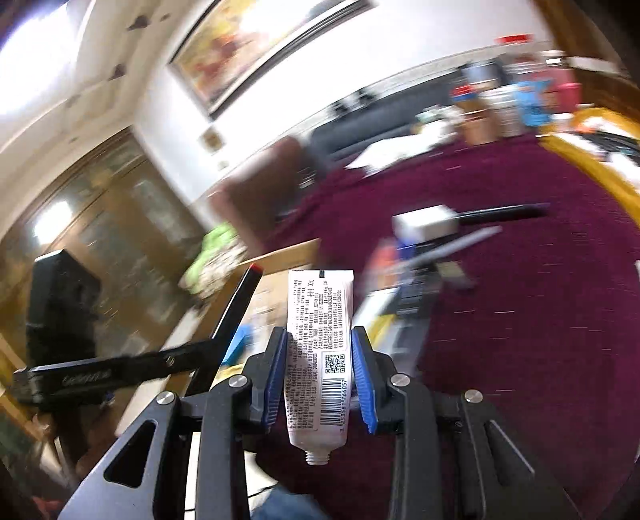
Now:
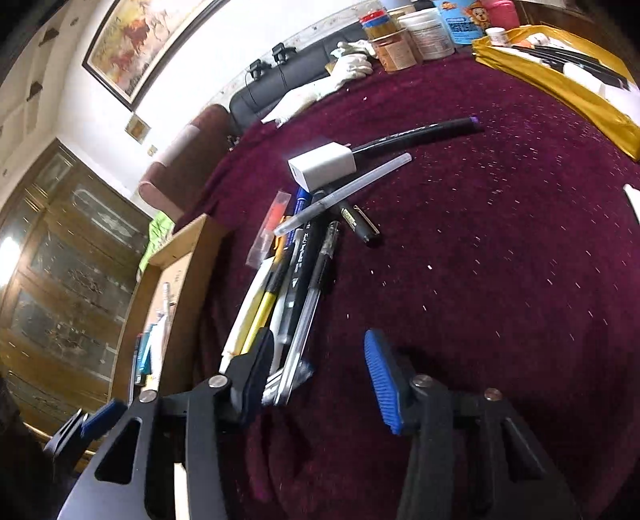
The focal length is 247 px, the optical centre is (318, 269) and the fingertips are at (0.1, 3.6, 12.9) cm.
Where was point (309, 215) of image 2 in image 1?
[418, 263]
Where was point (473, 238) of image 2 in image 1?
[537, 296]
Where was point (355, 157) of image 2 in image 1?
[458, 223]
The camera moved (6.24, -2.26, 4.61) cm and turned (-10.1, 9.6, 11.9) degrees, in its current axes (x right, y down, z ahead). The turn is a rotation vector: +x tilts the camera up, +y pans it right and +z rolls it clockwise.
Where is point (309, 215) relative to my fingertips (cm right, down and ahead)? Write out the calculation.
In image 1: (418, 263)
Lens distortion: too large to triangulate
Estimated depth ≈ 20.6 cm
Right of the camera = (x − centre x) × depth ÷ focal length = (309 − 318) × 20.6 ÷ 247 = -0.8 cm
Down from the camera = (y − centre y) × depth ÷ focal length = (215 − 269) × 20.6 ÷ 247 = -4.5 cm
From the fingertips = (right, down, depth) − fingertips = (-0.8, -4.5, 20.6) − (0.1, 3.6, 12.9) = (-0.9, -8.1, 7.7) cm
If I closed now, would that point be between the fingertips? no
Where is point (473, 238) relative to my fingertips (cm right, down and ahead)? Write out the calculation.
In image 1: (537, 296)
Lens distortion: large, but it has little effect on this depth
Without the rotation = (537, 296) rotated by (10.1, -9.6, -11.9) degrees = (471, 215)
Shift in y = 215 − 238 = -23 px
Pixels from centre = 215 − 269 = -54 px
Depth = (focal length × move down − pixels from centre × move ahead) ÷ shift = (247 × (-2.26) − (-54) × 4.61) ÷ (-23) = (-558.22 − (-248.94)) ÷ (-23) = -309.28 ÷ (-23) = 13.4 cm
Right of the camera ≈ 9.9 cm
Down from the camera ≈ -2.0 cm
From the fingertips = (right, down, depth) − fingertips = (9.9, -2.0, 13.4) − (0.1, 3.6, 12.9) = (9.8, -5.6, 0.5) cm
If I closed now, would that point be between the fingertips? no
